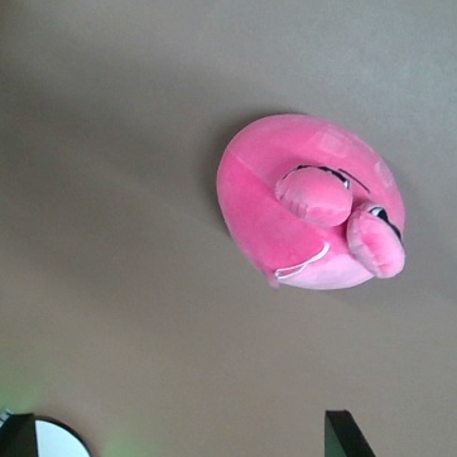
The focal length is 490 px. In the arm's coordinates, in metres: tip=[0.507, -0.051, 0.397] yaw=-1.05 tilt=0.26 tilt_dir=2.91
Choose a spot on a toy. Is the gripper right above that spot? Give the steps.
Toy: at (309, 200)
Where the gripper would land: (255, 215)
Gap right in the image ≈ 0.044 m
Gap up in the image ≈ 0.030 m
Image right, in the arm's axes = (cos(yaw), sin(yaw)) = (cos(-1.05), sin(-1.05)) = (0.498, -0.867)
Image up, in the arm's axes = (-sin(yaw), cos(yaw)) = (0.867, 0.498)
Move = gap right × image right + gap up × image up = 0.044 × (0.498, -0.867) + 0.030 × (0.867, 0.498) = (0.048, -0.023) m
New position = tip + move = (0.507, -0.051) + (0.048, -0.023) = (0.555, -0.074) m
Distance to move = √(0.048² + (-0.023)²) = 0.053 m
Lined up (within 0.02 m)? 0.053 ≥ 0.02, so no
